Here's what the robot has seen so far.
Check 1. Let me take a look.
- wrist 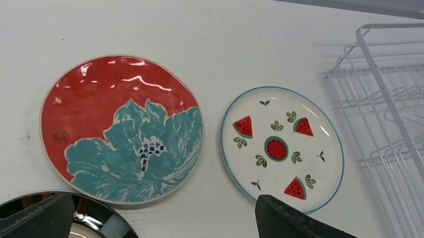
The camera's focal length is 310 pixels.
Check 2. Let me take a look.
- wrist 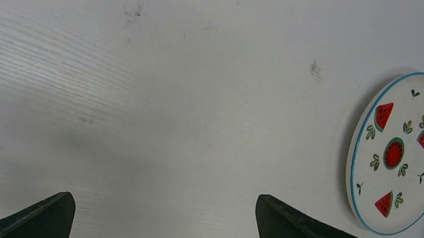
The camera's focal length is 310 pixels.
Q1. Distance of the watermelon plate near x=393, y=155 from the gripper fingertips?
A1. roughly 36.8 cm

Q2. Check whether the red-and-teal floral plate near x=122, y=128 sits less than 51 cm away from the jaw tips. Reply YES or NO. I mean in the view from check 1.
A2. YES

